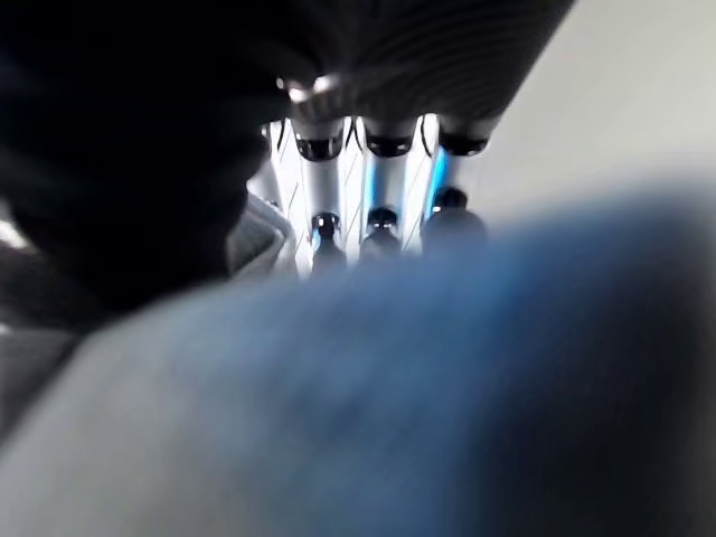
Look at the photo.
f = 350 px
more remote of the spot at (393, 45) and the spot at (533, 517):
spot at (393, 45)
distance camera to the spot at (550, 507) (centimeters):
4
est. distance the spot at (666, 417) to the spot at (533, 517) (centimeters):
2
point-to-point distance the spot at (454, 484)–the spot at (702, 263) (centimeters):
6
the spot at (234, 265) distance from lens (centimeters):
10
depth of the spot at (454, 484) (centimeters):
4
